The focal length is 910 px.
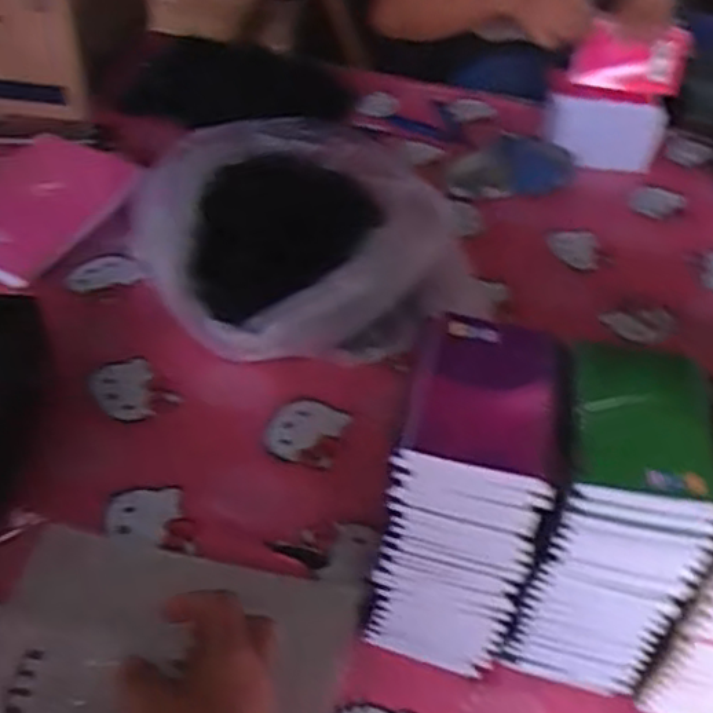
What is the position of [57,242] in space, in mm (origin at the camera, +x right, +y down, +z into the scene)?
(-338, -128, 1026)

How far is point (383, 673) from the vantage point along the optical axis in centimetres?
66.3

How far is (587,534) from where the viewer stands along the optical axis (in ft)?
1.809

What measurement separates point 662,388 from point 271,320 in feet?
1.227

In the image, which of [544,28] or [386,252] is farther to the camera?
[544,28]

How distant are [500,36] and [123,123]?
531 millimetres

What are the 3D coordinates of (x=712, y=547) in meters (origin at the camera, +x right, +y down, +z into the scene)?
(0.210, 0.112, 0.534)

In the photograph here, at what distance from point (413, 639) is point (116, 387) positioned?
1.236 feet

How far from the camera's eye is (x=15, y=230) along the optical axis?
1.046m

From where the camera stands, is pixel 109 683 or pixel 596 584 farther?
pixel 596 584

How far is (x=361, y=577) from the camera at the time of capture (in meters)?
0.722

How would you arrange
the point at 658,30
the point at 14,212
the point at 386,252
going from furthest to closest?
the point at 658,30 > the point at 14,212 > the point at 386,252

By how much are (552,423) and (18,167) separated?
2.690 feet

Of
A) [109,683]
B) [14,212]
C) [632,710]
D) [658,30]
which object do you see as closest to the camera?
[109,683]

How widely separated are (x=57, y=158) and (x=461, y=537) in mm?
767

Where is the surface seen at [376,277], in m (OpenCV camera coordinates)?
(0.019, -0.077, 0.877)

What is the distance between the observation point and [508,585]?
59.6 centimetres

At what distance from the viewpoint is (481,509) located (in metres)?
0.552

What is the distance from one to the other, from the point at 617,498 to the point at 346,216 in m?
0.469

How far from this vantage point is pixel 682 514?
0.520m

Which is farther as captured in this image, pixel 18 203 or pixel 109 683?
pixel 18 203

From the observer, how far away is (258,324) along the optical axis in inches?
32.97

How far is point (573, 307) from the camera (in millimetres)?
1030
